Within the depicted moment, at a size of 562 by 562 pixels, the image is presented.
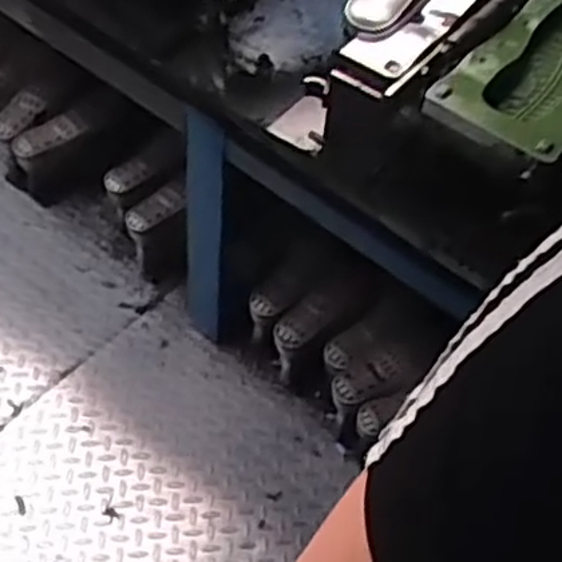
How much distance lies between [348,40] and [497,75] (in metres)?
0.196

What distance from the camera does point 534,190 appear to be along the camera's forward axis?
1036mm

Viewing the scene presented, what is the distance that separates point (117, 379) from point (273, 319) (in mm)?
344

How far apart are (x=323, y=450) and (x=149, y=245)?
560 millimetres

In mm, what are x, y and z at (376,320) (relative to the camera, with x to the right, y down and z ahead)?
(184, 76, 1704)

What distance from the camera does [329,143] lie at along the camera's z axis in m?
1.196

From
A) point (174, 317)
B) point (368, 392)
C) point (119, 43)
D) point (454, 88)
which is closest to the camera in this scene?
point (454, 88)

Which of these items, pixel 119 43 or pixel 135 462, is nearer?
pixel 119 43

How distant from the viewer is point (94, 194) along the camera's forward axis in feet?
6.764

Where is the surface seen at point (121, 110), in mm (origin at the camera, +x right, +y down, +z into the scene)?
(-352, -377, 2006)

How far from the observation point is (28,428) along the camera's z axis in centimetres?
168.5

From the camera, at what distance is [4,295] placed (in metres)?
1.893

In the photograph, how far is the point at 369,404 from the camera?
1.574 m

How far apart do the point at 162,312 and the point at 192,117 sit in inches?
23.82

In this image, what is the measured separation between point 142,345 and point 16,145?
54.2 cm

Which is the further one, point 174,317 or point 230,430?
point 174,317

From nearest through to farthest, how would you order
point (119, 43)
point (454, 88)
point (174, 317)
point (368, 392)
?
point (454, 88)
point (119, 43)
point (368, 392)
point (174, 317)

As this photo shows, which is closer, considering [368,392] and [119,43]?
[119,43]

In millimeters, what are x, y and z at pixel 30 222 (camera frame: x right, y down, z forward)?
(-555, -128, 2013)

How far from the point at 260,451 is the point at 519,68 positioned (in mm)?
877

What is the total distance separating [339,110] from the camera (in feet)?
3.779

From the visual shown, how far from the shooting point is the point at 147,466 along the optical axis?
165.3 cm

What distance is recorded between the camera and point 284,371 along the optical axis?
173.4 cm
